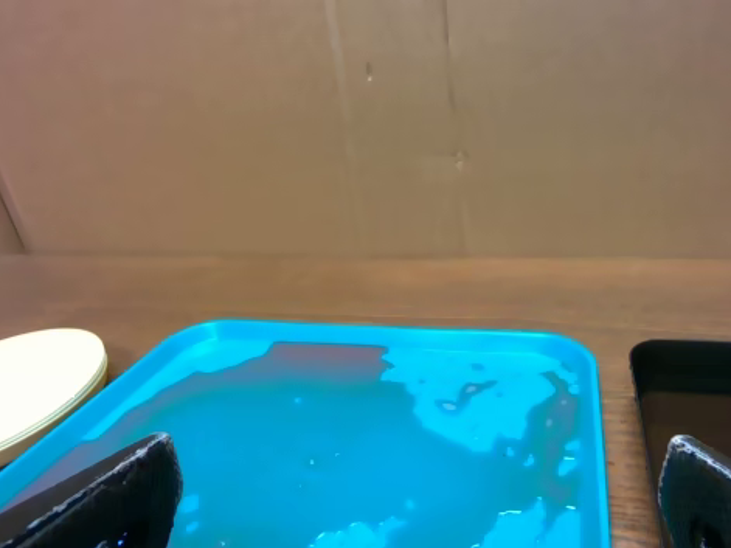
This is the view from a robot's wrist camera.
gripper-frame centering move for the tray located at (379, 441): left: 3 centimeters, down: 19 centimeters
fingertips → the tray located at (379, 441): 28 centimeters
